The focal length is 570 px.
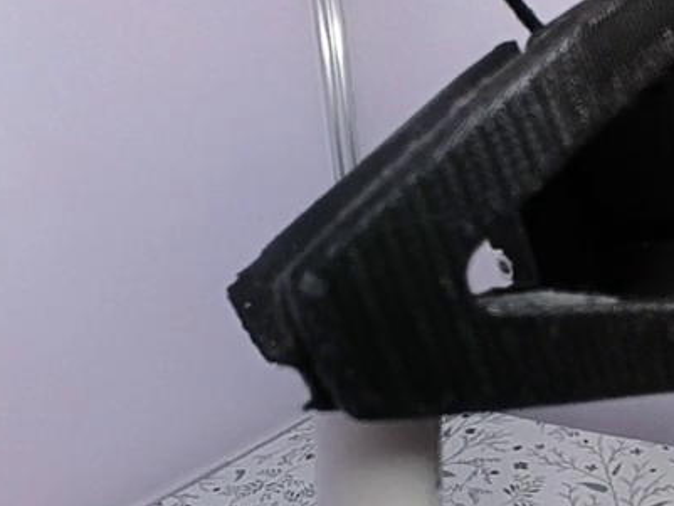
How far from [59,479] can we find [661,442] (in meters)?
0.714

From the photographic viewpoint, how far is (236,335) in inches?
28.75

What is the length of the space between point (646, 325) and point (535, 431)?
664mm

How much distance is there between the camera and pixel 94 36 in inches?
22.94

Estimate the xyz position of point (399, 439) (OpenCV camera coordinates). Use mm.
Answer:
(7, 21, 62)

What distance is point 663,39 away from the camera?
0.163ft

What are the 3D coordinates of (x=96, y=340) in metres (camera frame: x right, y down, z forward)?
(-0.267, 0.092, 0.594)

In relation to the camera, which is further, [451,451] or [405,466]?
[451,451]

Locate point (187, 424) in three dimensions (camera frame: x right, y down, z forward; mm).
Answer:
(-188, 210, 675)

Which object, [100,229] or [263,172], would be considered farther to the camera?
[263,172]

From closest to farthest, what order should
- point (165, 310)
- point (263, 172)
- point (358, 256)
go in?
point (358, 256) → point (165, 310) → point (263, 172)

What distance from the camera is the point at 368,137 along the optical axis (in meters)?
0.842

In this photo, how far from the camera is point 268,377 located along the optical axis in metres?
0.769

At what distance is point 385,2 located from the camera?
0.766m

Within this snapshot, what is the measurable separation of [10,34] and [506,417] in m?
0.737

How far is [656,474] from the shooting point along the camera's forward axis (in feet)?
1.642

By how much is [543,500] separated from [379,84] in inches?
23.33

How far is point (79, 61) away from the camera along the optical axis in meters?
0.572

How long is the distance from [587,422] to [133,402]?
563mm

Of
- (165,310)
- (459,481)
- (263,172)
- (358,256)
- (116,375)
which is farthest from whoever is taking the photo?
(263,172)

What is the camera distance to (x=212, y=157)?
0.705 m

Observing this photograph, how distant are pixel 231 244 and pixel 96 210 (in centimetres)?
18.8
